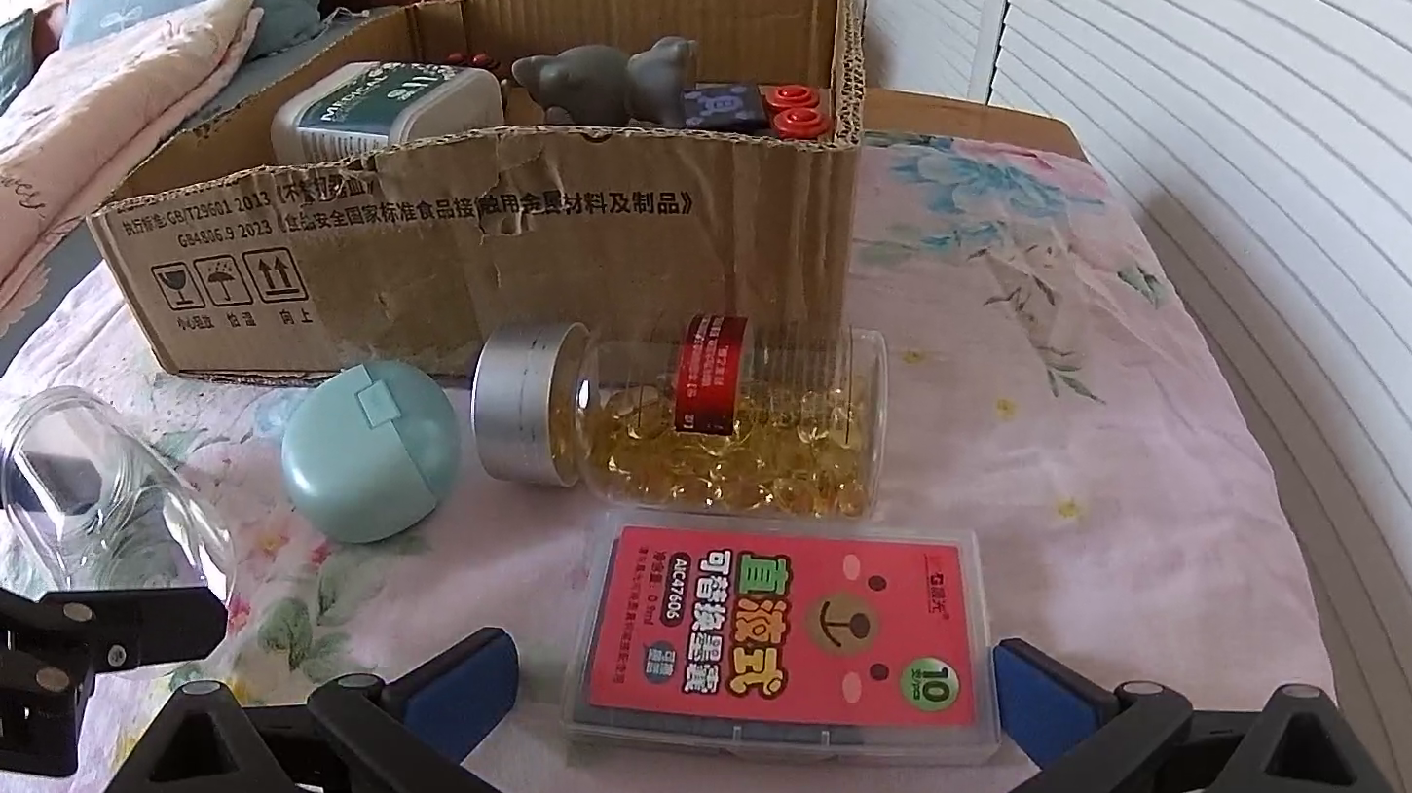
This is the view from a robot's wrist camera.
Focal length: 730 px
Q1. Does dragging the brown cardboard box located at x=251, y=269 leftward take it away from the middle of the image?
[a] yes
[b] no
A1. a

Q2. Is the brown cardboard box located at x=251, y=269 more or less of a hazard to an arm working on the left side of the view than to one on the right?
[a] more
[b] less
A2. a

